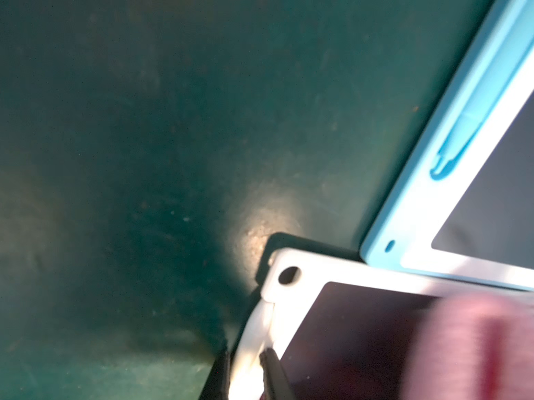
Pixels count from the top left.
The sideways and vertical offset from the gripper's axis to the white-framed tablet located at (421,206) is 0.058 metres to the right and 0.053 metres up.
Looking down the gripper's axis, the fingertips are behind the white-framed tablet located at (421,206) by 0.007 metres.
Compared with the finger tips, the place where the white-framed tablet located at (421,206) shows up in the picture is higher.
